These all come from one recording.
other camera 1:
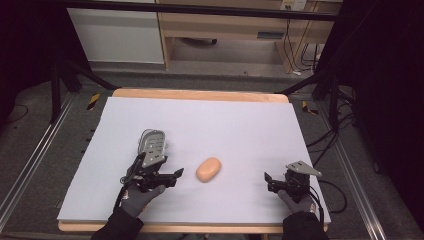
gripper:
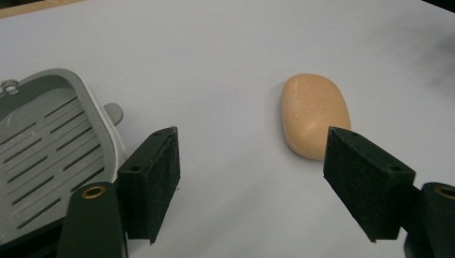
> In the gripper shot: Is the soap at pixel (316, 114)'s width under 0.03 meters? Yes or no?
no
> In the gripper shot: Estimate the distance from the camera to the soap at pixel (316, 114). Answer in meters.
about 0.188 meters
